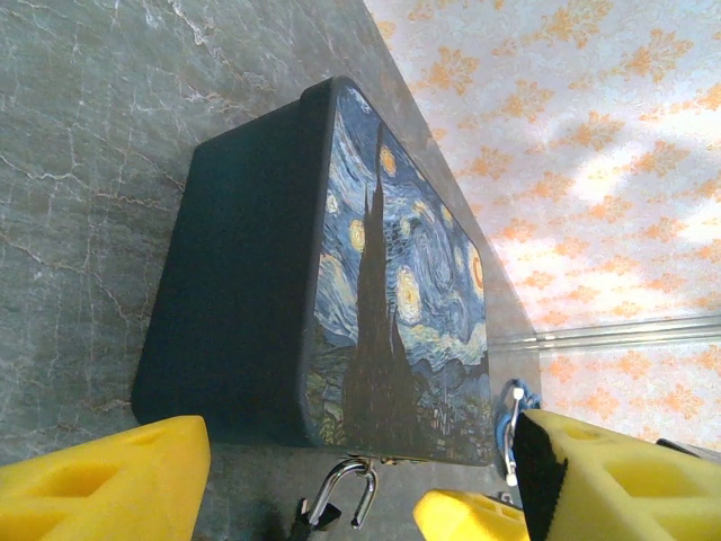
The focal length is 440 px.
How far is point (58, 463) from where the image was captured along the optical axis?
7.1cm

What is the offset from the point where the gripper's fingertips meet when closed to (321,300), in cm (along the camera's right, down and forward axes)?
(-1.1, -2.7, 3.2)

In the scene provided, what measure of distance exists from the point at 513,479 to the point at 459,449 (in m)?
0.37

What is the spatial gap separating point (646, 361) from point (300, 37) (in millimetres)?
843

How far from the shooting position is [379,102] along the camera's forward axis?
380 mm

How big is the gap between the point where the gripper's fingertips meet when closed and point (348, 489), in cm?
17.8

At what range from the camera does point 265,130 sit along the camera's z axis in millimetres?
165

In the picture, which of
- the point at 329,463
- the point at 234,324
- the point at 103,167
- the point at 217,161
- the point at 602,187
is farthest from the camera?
the point at 602,187

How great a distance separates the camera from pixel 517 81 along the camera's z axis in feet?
1.56

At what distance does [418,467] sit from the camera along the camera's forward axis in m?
0.33

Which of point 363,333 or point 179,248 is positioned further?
point 179,248

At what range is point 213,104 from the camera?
207 millimetres

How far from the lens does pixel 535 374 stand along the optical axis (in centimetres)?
79.1

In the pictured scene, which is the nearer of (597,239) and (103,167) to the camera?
(103,167)

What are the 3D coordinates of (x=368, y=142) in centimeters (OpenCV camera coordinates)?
(0.5, -4.9, 16.7)

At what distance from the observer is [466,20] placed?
16.92 inches

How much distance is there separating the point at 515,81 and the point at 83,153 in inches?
17.78

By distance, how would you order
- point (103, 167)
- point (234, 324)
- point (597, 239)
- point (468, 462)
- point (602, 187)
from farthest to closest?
point (597, 239) > point (602, 187) > point (468, 462) > point (103, 167) > point (234, 324)

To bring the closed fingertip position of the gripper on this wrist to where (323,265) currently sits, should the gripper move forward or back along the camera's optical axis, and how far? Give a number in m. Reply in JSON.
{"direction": "forward", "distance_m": 0.036}

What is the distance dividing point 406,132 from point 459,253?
219 millimetres

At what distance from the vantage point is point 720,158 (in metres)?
0.52

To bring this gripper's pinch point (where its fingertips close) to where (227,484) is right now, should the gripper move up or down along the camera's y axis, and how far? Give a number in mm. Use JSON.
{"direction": "down", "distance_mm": 51}

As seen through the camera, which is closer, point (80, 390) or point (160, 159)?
point (80, 390)

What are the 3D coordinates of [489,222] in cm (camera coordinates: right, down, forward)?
(20.1, -7.3, 66.1)

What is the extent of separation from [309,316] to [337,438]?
1.35 inches

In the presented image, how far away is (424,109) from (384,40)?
9.5 centimetres

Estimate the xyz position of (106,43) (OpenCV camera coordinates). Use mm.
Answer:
(-93, -85, 164)
